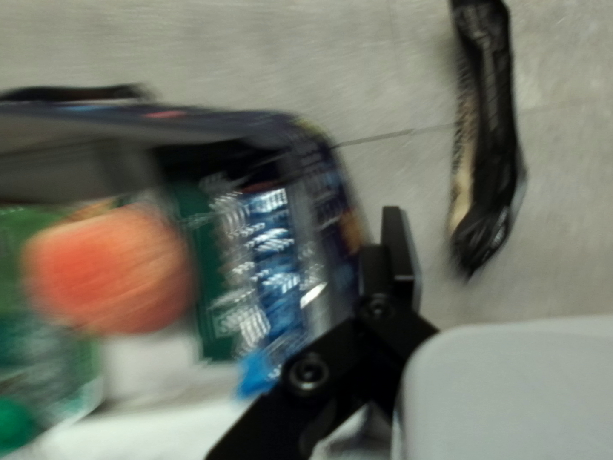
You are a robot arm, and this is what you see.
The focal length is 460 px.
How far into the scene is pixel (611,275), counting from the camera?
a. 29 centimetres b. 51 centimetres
a.

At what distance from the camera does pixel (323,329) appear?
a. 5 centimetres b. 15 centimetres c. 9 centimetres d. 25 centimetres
d.

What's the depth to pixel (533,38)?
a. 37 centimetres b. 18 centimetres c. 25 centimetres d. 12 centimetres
c.

